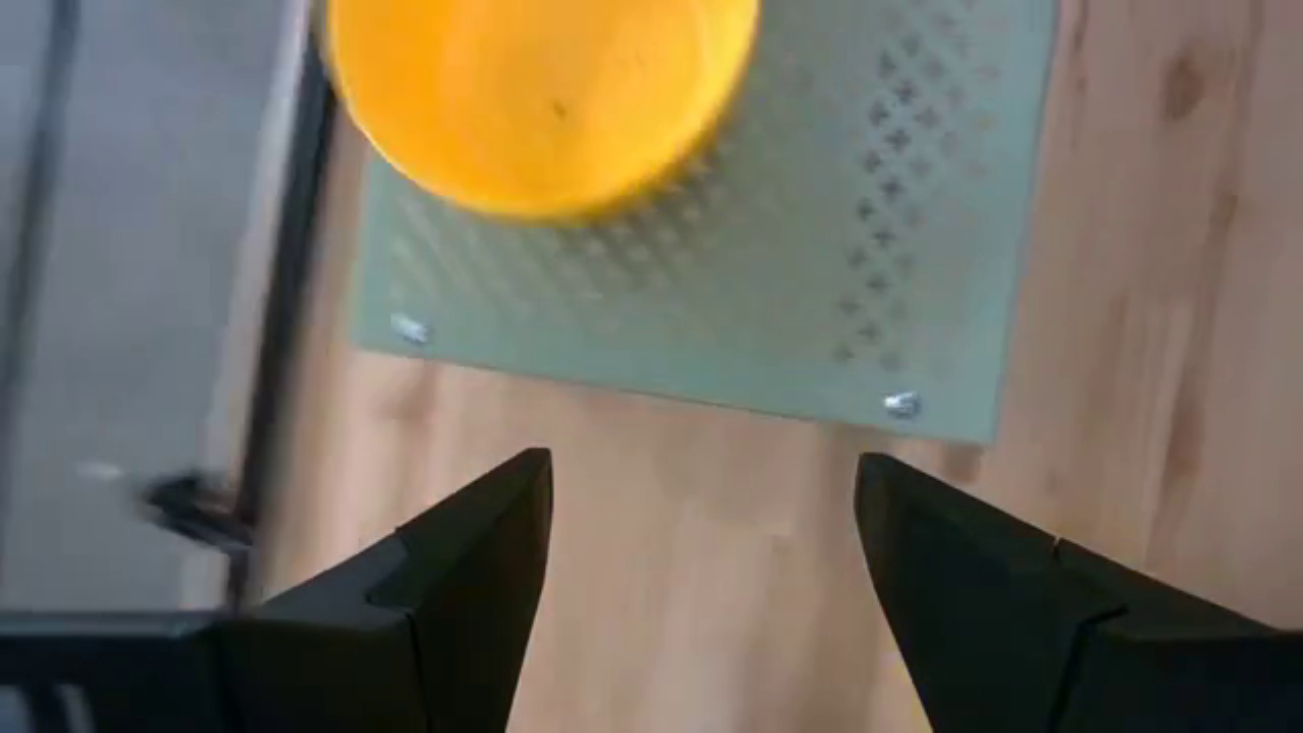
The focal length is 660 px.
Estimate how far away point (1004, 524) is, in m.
0.081
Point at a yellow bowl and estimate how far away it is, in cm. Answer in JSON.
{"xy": [534, 92], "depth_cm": 21.0}
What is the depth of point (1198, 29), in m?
0.342
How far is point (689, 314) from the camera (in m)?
0.236
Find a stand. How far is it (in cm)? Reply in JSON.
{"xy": [817, 265], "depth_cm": 22.8}
